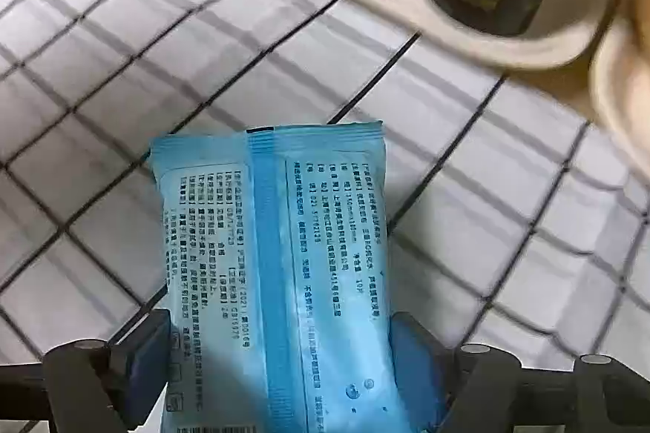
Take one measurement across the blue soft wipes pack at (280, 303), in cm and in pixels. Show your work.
True size ≈ 5.2 cm
Endpoints: (170, 307), (389, 301)
Size in the image = √((389 - 170)² + (307 - 301)²) = 219 px
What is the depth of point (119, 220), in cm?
20.6
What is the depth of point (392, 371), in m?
0.12
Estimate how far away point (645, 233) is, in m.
0.20
